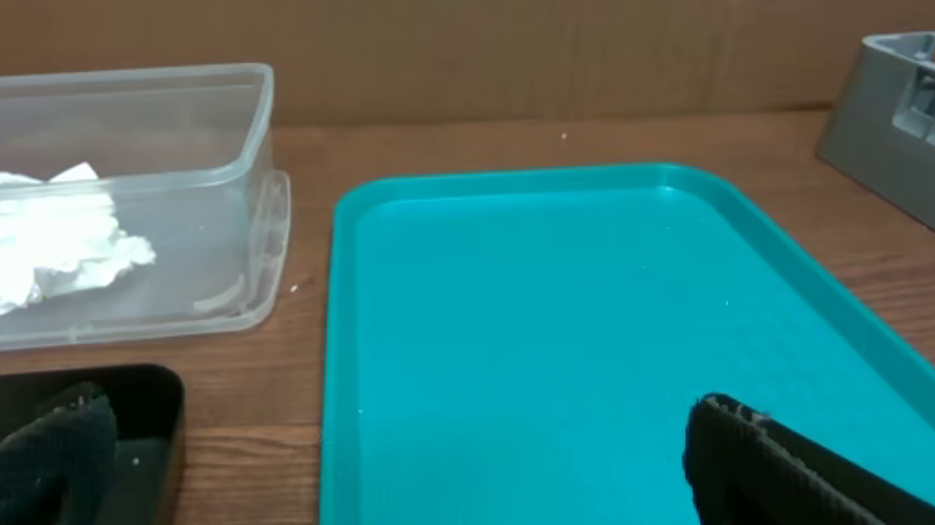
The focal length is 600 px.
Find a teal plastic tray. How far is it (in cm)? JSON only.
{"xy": [562, 298], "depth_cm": 36.9}
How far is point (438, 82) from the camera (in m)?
0.594
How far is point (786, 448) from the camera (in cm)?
7.4
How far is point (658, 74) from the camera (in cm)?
59.6
